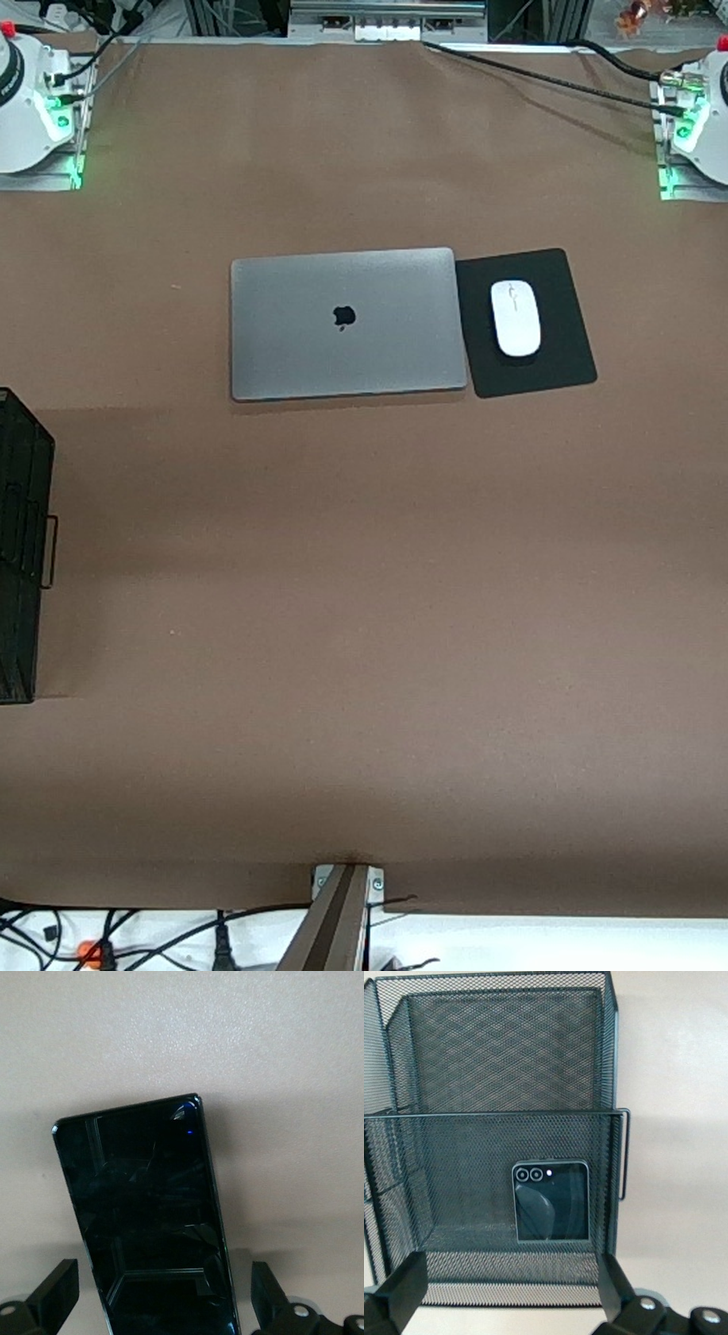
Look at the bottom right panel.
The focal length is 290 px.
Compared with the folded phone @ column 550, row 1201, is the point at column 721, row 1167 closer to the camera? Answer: Nope
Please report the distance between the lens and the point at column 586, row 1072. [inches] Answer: 15.2 in
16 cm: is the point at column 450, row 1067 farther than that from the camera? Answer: Yep
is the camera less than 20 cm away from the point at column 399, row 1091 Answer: Nope
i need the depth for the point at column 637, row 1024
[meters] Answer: 0.371 m
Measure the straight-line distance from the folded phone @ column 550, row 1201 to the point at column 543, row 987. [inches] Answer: 10.2 in
